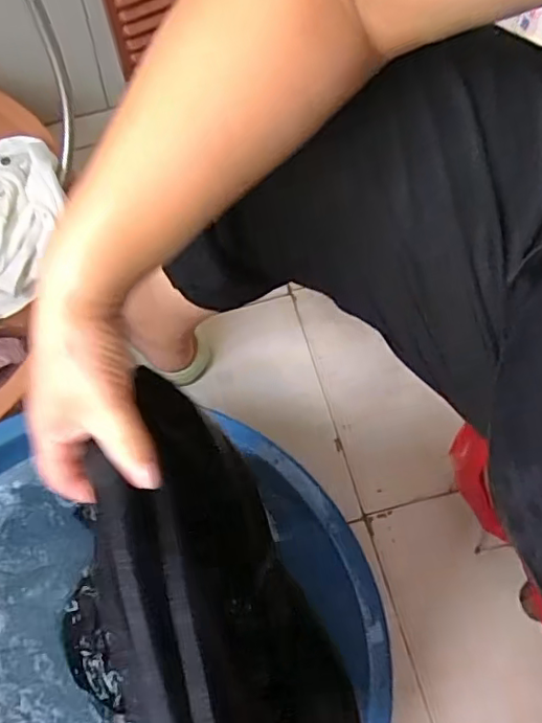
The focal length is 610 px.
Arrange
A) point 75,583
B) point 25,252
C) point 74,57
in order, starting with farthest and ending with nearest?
1. point 74,57
2. point 25,252
3. point 75,583

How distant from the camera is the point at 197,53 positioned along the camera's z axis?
0.955 feet

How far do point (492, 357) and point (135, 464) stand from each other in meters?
0.224

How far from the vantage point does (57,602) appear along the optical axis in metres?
0.564

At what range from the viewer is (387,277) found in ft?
1.399

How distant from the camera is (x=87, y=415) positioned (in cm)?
31.7

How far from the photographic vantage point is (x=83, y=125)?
0.911 m

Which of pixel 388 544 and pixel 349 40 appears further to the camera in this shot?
pixel 388 544

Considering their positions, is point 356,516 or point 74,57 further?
point 74,57

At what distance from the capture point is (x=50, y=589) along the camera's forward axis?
56.9 centimetres

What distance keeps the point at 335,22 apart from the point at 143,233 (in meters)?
0.124

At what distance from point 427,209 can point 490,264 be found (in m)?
0.050

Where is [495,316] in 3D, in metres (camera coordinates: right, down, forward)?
(0.129, -0.023, 0.375)

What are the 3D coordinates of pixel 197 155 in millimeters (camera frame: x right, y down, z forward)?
(-36, -95, 298)

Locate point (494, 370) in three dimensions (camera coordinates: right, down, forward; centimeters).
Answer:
(13.3, 0.9, 38.5)

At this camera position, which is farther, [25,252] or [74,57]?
[74,57]

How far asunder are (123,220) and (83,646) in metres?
0.437

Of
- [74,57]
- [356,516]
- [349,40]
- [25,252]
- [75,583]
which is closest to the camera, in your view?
[349,40]

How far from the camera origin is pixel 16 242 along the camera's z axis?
2.119 feet

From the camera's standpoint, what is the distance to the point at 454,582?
0.697m

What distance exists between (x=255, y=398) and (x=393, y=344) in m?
0.339

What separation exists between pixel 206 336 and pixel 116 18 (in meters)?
0.366

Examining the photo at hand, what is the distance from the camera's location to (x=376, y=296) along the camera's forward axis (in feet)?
1.439
